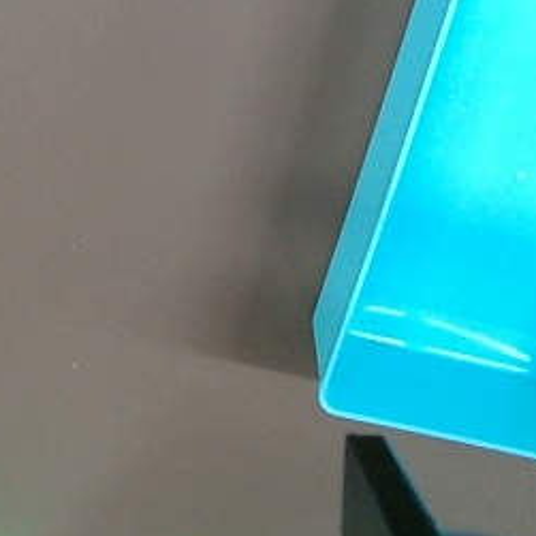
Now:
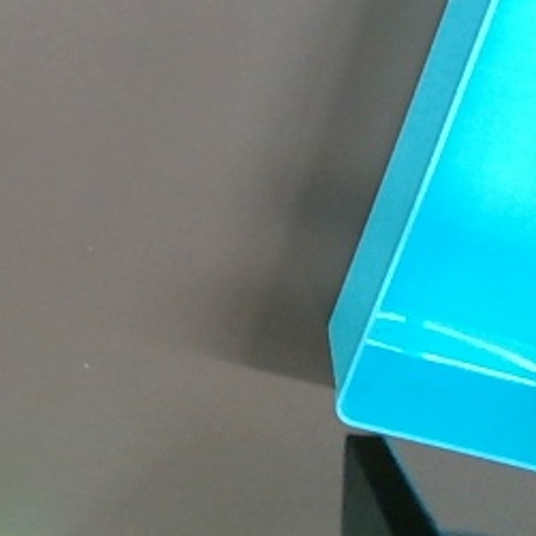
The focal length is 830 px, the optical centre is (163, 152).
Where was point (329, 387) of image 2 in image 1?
[314, 379]
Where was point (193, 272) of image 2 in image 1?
[176, 269]
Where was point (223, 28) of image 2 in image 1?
[197, 26]
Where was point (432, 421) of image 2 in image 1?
[416, 409]
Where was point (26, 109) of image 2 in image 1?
[6, 112]
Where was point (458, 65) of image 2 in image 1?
[426, 54]
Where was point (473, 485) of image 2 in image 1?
[463, 474]
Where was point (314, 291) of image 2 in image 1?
[298, 284]
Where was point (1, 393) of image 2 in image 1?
out of view
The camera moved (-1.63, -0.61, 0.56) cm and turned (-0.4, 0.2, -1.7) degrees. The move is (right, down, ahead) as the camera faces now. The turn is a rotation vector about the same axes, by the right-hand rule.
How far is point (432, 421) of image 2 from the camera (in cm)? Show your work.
Match in image 1: (416, 409)
Lens distortion: small
With the camera's turn undone = (416, 409) rotated by (0.4, -0.2, 1.7) degrees = (405, 410)
Parallax in x = 405 - 432 = -27 px
Pixels from centre = 405 - 163 = 242 px
Depth = (focal length · move right - pixels from centre · move ahead) / parallax = (830 · (-1.63) - 242 · 0.56) / (-27) = (-1352.9 - 135.52) / (-27) = -1488.42 / (-27) = 55.1 cm
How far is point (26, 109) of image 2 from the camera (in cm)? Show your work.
Match in image 1: (6, 112)
Lens distortion: small
With the camera's turn undone = (6, 112) rotated by (0.4, -0.2, 1.7) degrees = (4, 101)
Parallax in x = 4 - 26 = -22 px
Pixels from centre = 4 - 163 = -159 px
Depth = (focal length · move right - pixels from centre · move ahead) / parallax = (830 · (-1.63) - (-159) · 0.56) / (-22) = (-1352.9 - (-89.04)) / (-22) = -1263.86 / (-22) = 57.4 cm
